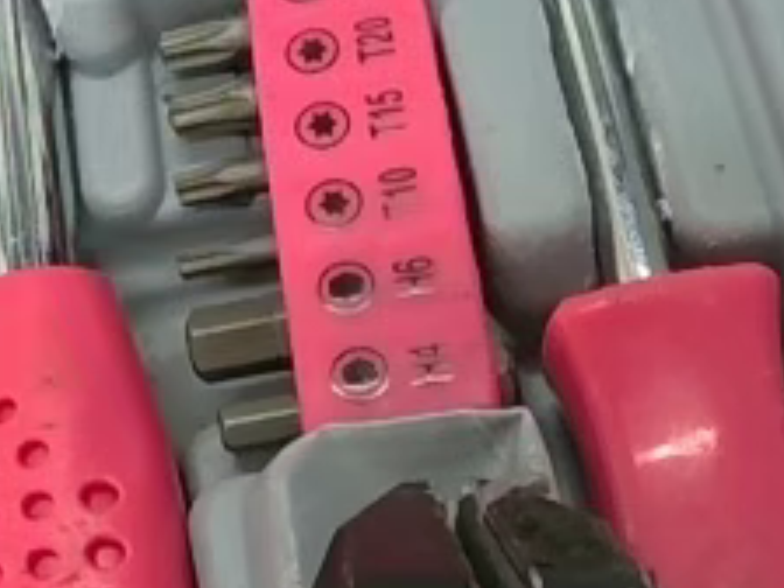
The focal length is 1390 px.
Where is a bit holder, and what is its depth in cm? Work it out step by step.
Pixel: (334, 180)
Edge pixels: (271, 201), (460, 165)
Size in the image = √((460 - 271)² + (201 - 165)²) = 192 px
Actual size ≈ 1.6 cm
Depth = focal length × actual size / size in the image = 1390 × 1.6 / 192 = 11.6 cm
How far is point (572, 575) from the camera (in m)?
0.079
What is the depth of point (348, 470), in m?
0.106
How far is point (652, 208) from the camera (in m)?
0.116
